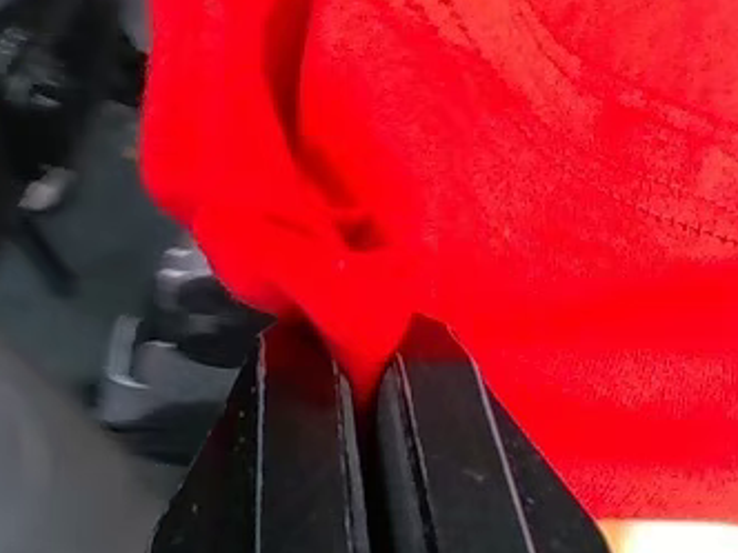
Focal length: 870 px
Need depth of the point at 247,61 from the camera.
I'd say 9.7 centimeters.
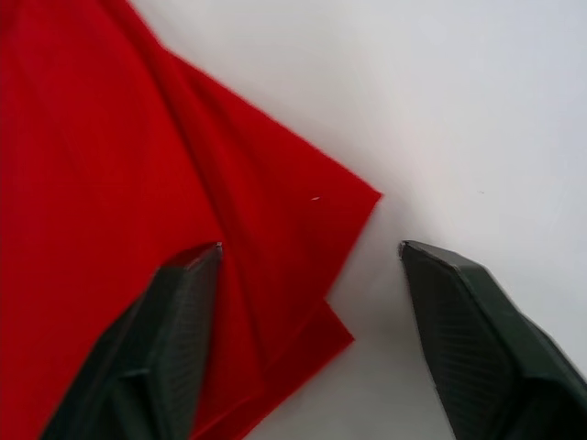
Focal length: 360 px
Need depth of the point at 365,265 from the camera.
I'd say 9.9 centimeters.
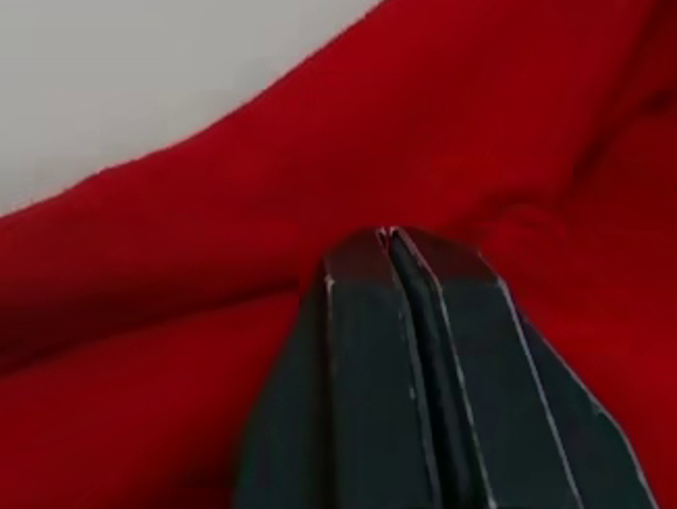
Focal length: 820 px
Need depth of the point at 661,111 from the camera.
I'd say 12.7 centimeters.
